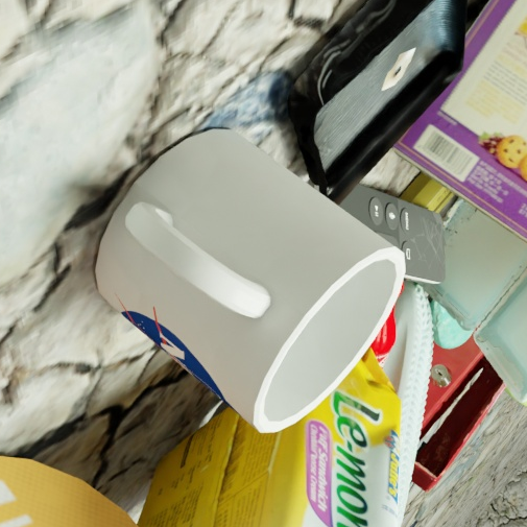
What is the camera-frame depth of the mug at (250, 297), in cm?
38.1
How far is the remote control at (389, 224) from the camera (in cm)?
55.1
